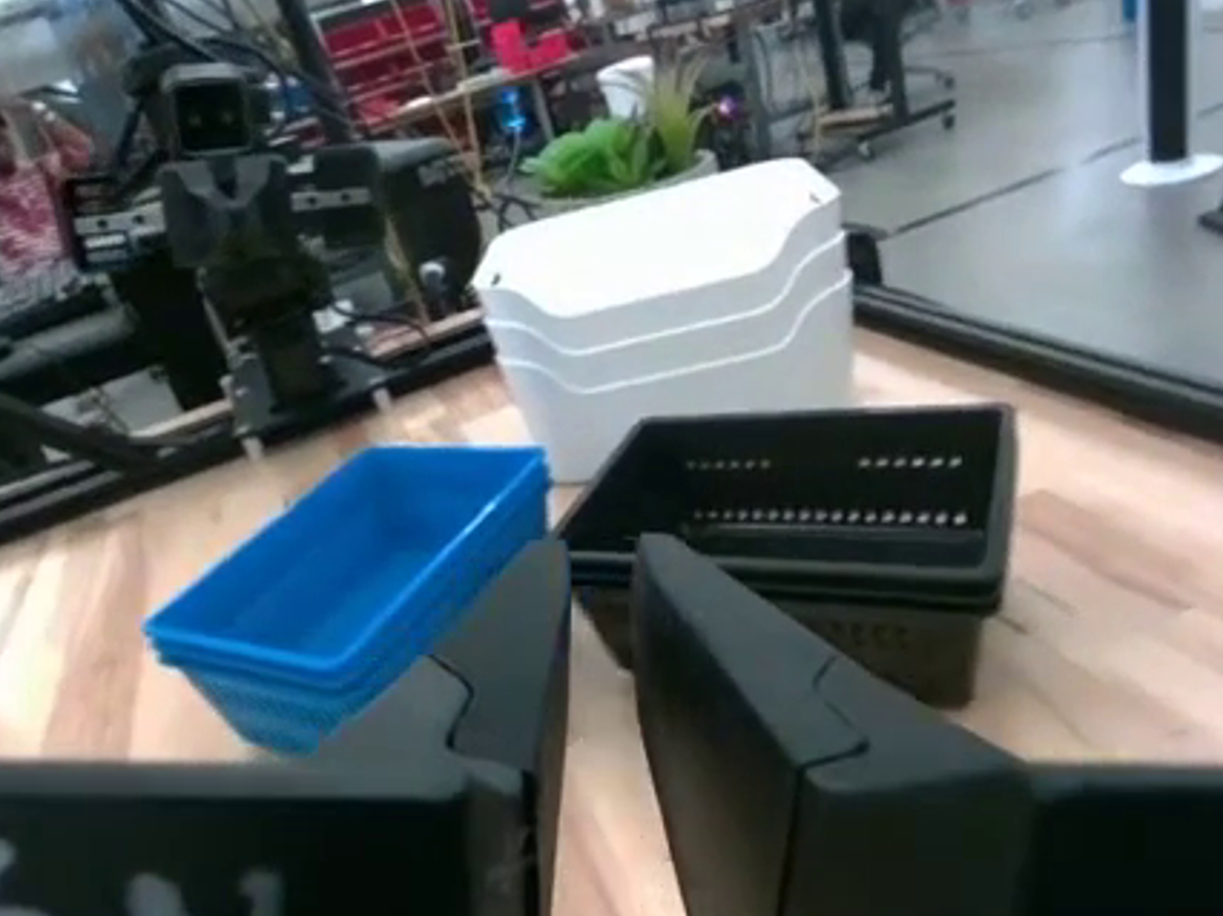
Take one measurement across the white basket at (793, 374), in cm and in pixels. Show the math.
Physical span ≈ 18.3 cm
Opposite edges: (525, 421), (850, 348)
Apparent span = sqrt((850 - 525)^2 + (421 - 348)^2) = 333 px
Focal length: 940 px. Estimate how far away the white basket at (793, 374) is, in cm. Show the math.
Depth = focal length * physical span / apparent span = 940 * 18.3 / 333 = 51.7 cm
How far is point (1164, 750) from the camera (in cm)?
26.9
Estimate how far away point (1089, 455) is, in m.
0.411
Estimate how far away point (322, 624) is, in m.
0.437
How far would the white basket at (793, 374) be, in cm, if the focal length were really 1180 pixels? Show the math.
Depth = focal length * physical span / apparent span = 1180 * 18.3 / 333 = 64.8 cm
